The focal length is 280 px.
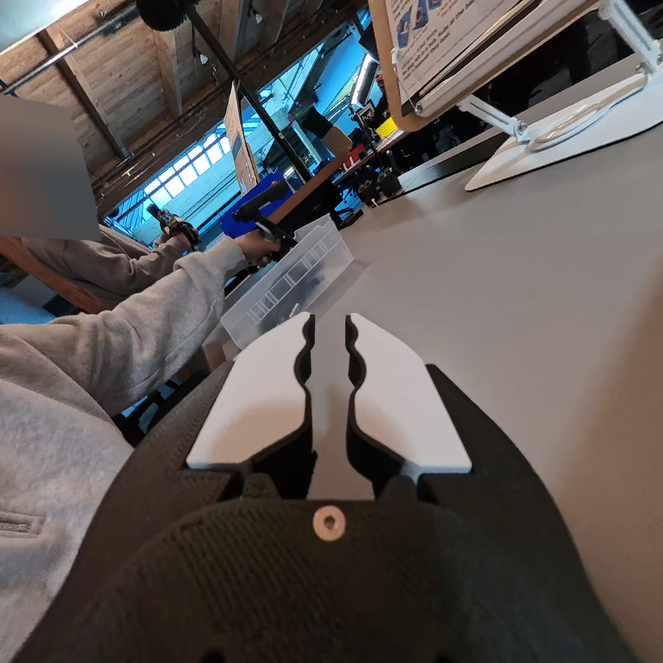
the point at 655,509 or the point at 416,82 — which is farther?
the point at 416,82

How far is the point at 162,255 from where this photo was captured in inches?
41.56

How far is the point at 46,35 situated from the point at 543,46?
4.11 m

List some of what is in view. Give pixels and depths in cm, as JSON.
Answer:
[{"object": "bin", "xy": [304, 276], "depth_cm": 52.7}, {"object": "white stand", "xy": [574, 132], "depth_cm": 33.8}, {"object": "grey table", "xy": [502, 323], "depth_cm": 21.5}]

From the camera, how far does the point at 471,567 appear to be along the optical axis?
45 millimetres

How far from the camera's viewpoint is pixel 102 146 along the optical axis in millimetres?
4598

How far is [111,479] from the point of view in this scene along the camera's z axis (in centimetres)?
27.6

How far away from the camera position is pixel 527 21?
0.820ft

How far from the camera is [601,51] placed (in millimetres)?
1720

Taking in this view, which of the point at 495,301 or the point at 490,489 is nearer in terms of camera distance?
the point at 490,489

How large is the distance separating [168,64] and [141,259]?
483.4cm

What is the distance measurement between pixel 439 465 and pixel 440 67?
45.4 centimetres

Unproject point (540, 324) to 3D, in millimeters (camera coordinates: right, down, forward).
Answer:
(145, -5, 193)

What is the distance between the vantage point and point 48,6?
1.53 m

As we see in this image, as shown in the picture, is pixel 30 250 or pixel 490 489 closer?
pixel 490 489

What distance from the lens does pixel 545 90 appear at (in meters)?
1.84

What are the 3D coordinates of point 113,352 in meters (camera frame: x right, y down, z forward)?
(-0.333, 0.033, 0.426)

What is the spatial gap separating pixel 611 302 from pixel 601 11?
0.923 feet
